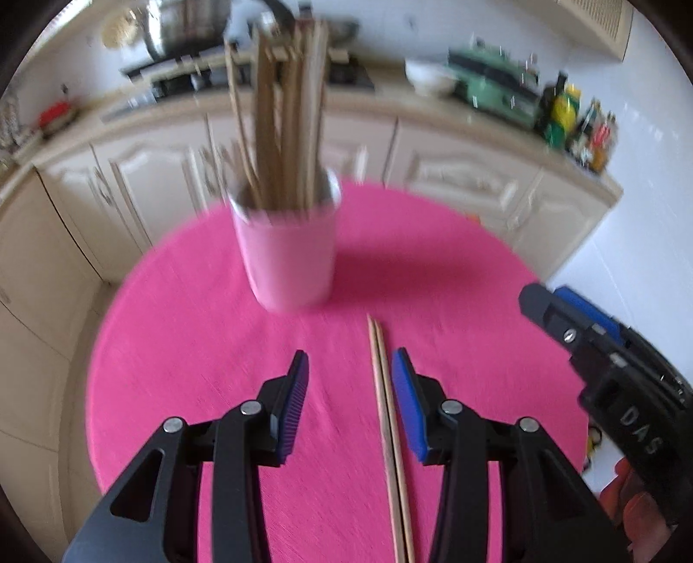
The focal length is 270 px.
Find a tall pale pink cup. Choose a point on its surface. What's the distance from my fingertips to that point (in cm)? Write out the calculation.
Where the fingertips would meet: at (348, 359), depth: about 13.1 cm
Tall pale pink cup: at (288, 260), depth: about 18.7 cm
Ahead = object depth - fingertip depth = 18.7 - 13.1 = 5.6 cm
Right of the fingertips: about -4.2 cm
Down from the fingertips: about -5.6 cm
Total distance = sqrt(ahead^2 + right^2 + down^2) = sqrt(5.6^2 + (-4.2)^2 + (-5.6)^2) = 9.0 cm
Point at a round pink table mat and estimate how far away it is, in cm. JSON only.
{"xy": [173, 347], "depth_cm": 20.8}
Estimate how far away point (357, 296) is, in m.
0.27
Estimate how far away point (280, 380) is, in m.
0.10
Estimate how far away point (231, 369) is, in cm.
20.7
